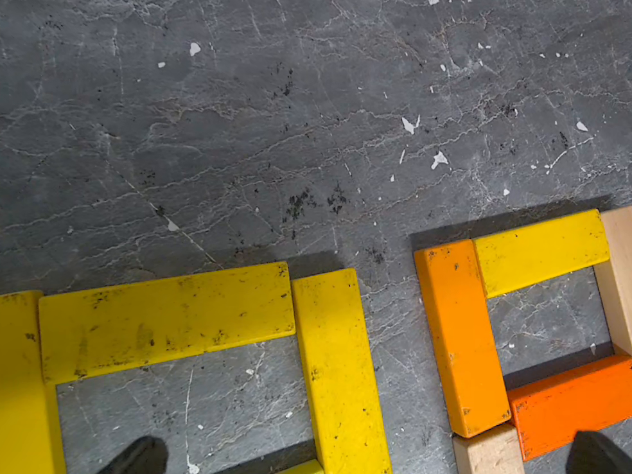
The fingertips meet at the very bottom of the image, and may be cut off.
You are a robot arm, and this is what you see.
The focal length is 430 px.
> Report fingertip-to-orange bar at (455, 301) range.
approximately 5.0 in
